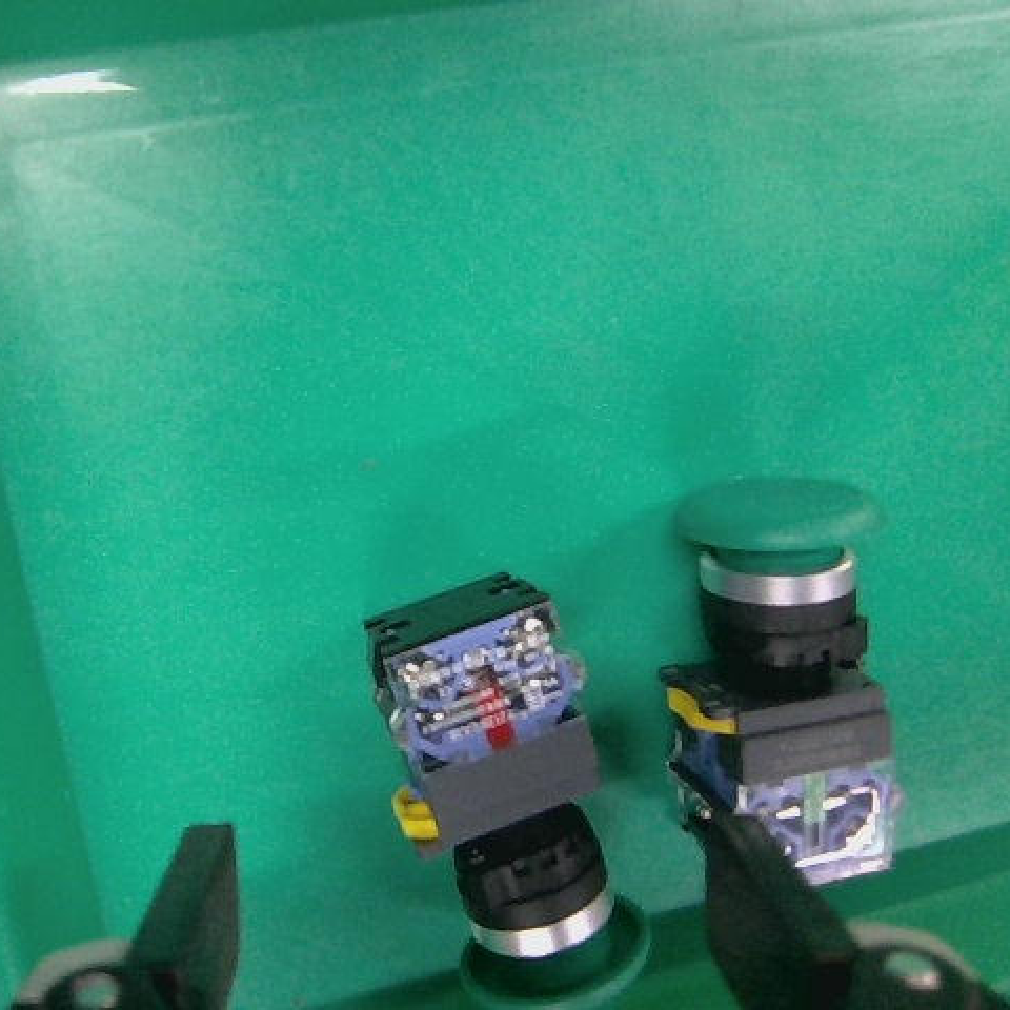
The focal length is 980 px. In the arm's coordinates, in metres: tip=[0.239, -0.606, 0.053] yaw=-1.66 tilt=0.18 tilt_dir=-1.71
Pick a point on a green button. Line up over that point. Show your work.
Green button: pixel (485, 729)
Spot straight below the gripper: (442, 810)
Error right in the picture ≈ 0.009 m
Error up in the picture ≈ 0.015 m
Picture right, in the arm's axes = (cos(yaw), sin(yaw)) = (cos(-1.66), sin(-1.66)) = (-0.089, -0.996)
Picture up, in the arm's axes = (-sin(yaw), cos(yaw)) = (0.996, -0.089)
Move = error right · picture right + error up · picture up = 0.009 · (-0.089, -0.996) + 0.015 · (0.996, -0.089) = (0.014, -0.010) m
Target = tip + move = (0.239, -0.606) + (0.014, -0.010) = (0.253, -0.616) m
Length of the move = √(0.014² + (-0.010)²) = 0.017 m
Already lined up (within 0.02 m)? 0.017 < 0.02, so yes
